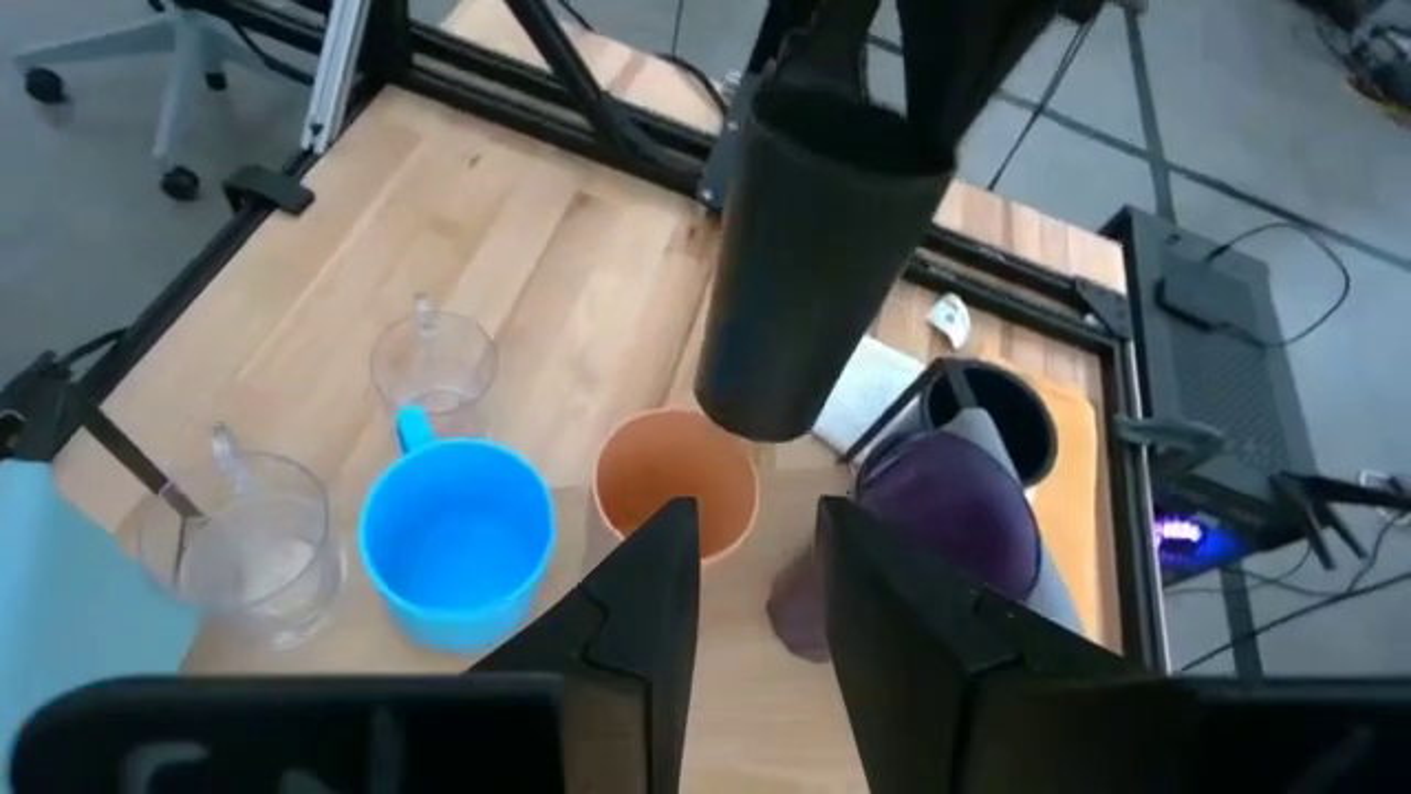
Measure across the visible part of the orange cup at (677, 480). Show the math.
Real span ≈ 7.6 cm
Opposite edges: (599, 458), (756, 503)
Span in the image = √((756 − 599)² + (503 − 458)²) = 163 px
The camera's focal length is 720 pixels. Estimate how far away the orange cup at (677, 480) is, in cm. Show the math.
Distance from the camera = focal length × real span / span in the image = 720 × 7.6 / 163 = 33.6 cm
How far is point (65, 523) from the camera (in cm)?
25.1
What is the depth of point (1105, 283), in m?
0.763
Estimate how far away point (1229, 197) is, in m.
2.607
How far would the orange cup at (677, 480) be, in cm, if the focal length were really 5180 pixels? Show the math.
Distance from the camera = focal length × real span / span in the image = 5180 × 7.6 / 163 = 241.5 cm
